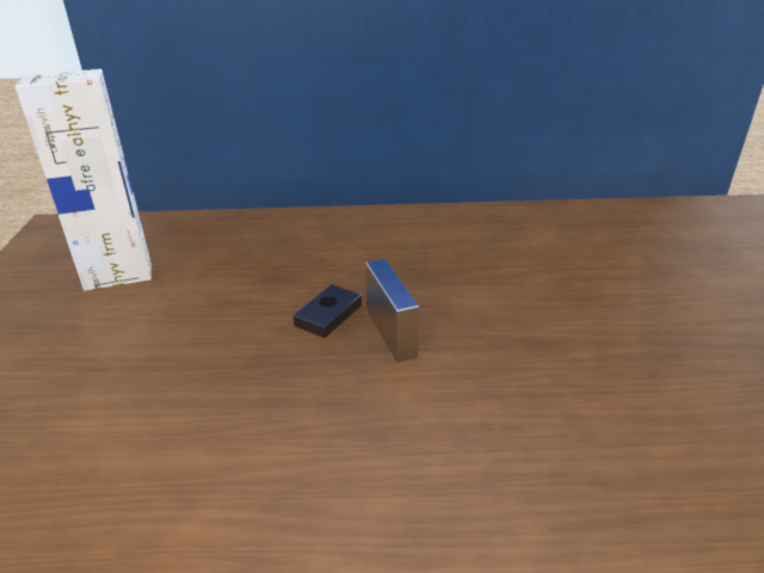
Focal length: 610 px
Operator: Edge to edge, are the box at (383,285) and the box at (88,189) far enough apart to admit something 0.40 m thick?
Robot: no
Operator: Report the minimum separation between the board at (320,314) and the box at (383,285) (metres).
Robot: 0.01 m
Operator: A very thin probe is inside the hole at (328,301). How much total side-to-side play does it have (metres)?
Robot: 0.02 m
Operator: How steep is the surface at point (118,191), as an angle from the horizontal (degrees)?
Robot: 90°
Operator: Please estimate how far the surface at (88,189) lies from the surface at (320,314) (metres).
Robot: 0.24 m
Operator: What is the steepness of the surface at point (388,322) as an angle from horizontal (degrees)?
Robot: 90°
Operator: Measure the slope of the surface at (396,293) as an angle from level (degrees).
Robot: 0°
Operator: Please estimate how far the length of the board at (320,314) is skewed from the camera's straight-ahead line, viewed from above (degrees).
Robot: 32°
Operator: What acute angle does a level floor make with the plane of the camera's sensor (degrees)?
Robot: 57°
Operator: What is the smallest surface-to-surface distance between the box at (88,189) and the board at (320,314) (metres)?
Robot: 0.18 m
